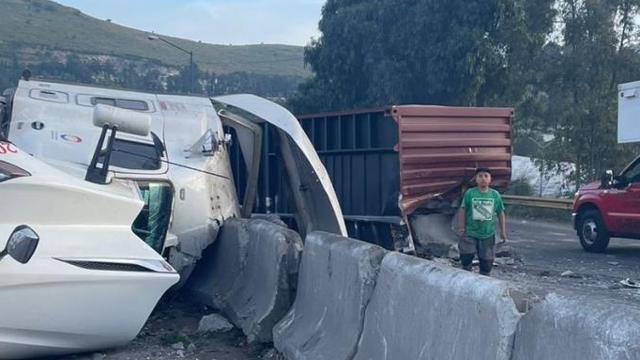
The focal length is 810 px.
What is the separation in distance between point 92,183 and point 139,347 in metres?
1.51

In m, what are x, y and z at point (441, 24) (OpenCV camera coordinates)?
(4.88, -6.21, 32.33)

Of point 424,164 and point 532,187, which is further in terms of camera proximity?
point 532,187

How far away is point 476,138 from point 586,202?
398 cm

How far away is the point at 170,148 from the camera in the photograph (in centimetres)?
873

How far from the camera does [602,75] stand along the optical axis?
26763 millimetres

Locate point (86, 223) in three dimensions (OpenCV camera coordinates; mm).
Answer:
(-1846, 341, 6478)

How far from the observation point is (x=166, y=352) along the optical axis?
278 inches

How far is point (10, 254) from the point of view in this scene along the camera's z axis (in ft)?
18.5

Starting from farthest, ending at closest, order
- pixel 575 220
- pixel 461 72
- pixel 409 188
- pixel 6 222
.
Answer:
pixel 461 72, pixel 575 220, pixel 409 188, pixel 6 222

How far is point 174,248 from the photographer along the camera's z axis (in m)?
8.25

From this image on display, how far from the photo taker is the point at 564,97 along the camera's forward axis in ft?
92.4

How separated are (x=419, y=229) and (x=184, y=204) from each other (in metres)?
5.36

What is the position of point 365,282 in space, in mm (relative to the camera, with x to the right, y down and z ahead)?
(308, 691, 5481)

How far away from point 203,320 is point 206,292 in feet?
2.54

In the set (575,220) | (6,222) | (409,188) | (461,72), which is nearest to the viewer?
(6,222)

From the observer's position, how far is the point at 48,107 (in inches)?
349

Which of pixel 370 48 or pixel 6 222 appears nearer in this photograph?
pixel 6 222

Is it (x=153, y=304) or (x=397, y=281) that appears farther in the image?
(x=153, y=304)

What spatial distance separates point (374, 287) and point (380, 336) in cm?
37

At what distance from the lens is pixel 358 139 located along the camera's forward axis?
1298 cm

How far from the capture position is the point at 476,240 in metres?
9.63

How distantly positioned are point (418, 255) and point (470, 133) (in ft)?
7.14
